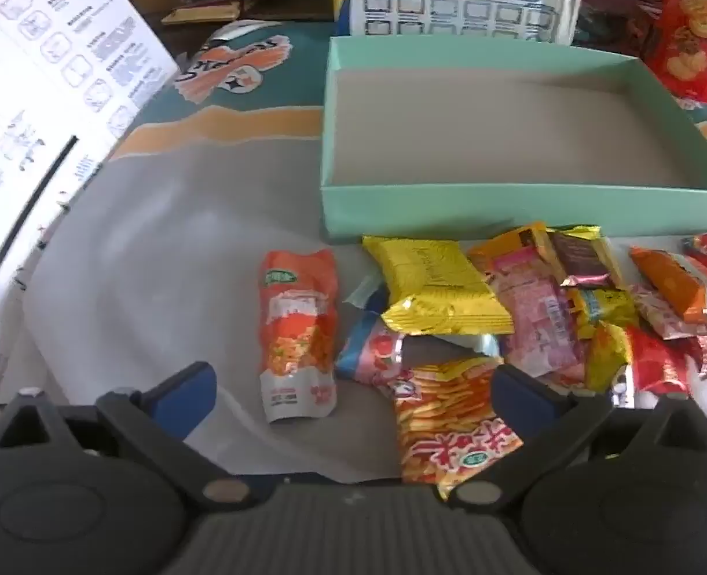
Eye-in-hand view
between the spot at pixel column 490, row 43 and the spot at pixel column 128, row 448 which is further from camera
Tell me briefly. The spot at pixel column 490, row 43 is further.
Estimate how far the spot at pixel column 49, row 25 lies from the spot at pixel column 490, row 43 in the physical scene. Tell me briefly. About 506 millimetres, straight-line.
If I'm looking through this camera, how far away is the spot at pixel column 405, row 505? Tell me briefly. I'd estimate 59 millimetres.
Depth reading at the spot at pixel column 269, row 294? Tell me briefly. Roughly 287 millimetres from the viewpoint.
